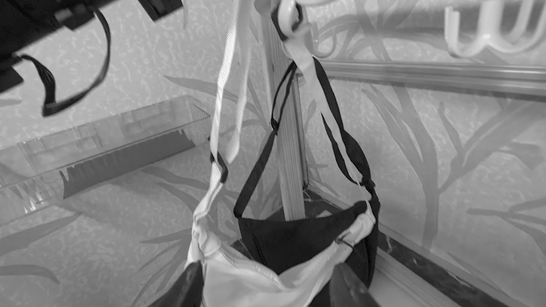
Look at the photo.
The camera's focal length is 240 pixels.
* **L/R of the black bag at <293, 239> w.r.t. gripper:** right
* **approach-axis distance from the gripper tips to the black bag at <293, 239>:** 30 cm
